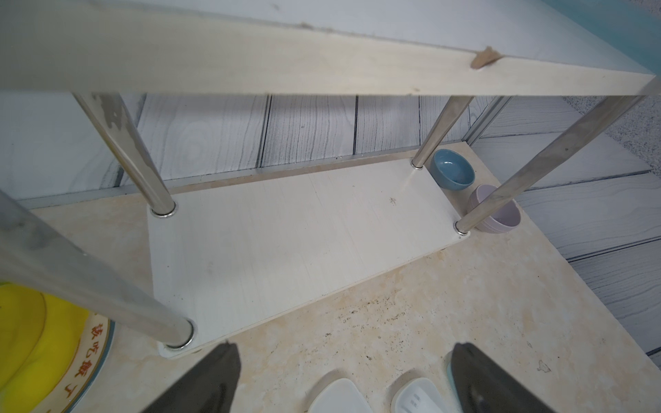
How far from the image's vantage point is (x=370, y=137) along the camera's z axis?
58.0cm

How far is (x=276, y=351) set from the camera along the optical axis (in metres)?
0.314

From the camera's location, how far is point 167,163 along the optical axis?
38.7 centimetres

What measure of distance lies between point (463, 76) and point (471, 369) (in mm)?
96

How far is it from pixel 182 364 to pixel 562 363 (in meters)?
0.629

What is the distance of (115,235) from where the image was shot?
1.087 ft

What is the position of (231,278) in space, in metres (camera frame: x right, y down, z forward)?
(-0.131, 0.069, 0.285)

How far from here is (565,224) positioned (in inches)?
23.44

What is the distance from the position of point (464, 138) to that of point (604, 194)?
0.350 meters

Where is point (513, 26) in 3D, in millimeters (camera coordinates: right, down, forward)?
(86, -89, 114)

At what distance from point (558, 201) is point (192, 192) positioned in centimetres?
82.0

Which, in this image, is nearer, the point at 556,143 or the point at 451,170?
the point at 556,143

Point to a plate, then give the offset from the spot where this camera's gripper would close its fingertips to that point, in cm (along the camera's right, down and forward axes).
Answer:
[93,354], offset (-27.3, 8.9, 16.0)

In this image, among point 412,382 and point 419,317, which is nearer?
point 412,382

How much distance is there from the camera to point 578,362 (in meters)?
0.438

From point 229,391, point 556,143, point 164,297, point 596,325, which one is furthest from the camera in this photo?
point 596,325

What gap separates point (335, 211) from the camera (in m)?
0.377

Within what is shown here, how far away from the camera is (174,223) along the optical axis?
0.980 feet
